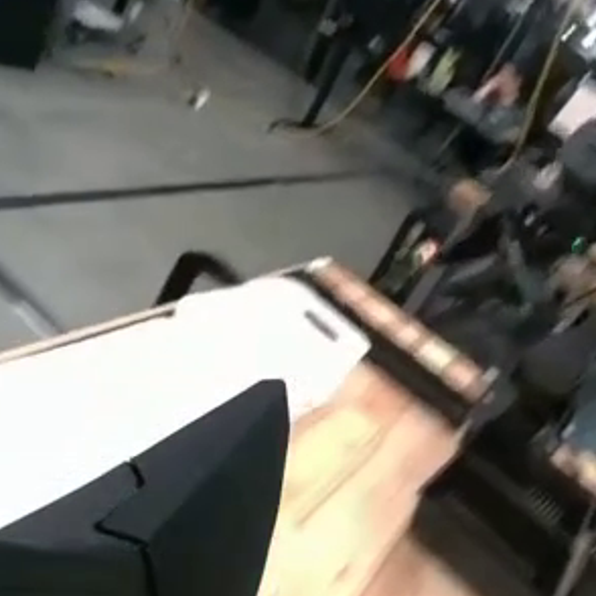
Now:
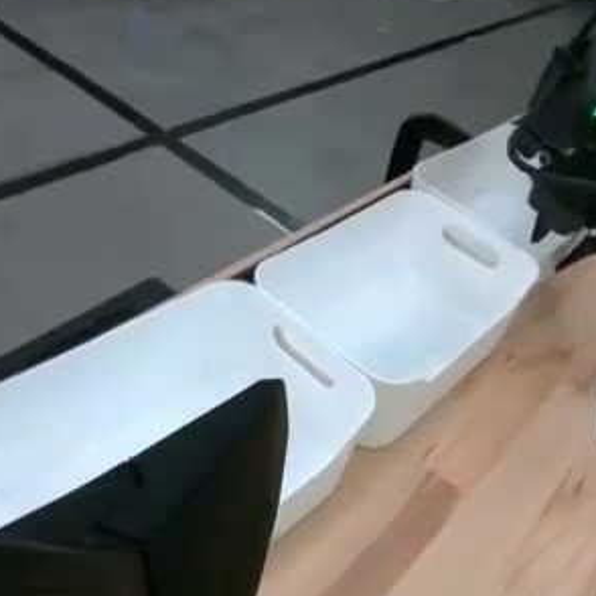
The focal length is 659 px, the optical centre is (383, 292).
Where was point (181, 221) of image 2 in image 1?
out of view
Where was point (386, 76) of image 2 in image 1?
[188, 200]
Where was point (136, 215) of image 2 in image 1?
out of view
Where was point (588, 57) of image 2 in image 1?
moved
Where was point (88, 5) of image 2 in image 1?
out of view
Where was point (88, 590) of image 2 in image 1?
on the gripper
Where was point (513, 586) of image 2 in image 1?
out of view
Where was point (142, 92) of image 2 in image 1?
out of view
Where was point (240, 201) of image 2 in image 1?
out of view
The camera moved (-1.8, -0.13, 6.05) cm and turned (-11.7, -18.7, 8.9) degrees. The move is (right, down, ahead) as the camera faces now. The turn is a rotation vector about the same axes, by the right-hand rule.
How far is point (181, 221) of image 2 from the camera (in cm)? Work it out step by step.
In image 1: out of view, so can't triangulate
Depth ≈ 197.1 cm
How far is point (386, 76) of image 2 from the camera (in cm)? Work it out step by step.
In image 1: (188, 200)
Lens distortion: small
Corrected for the turn = (188, 200) rotated by (11.7, 18.7, -8.9) degrees = (382, 79)
Disparity in x = 382 - 386 = -4 px, too small to triangulate
Depth ≈ 303.9 cm
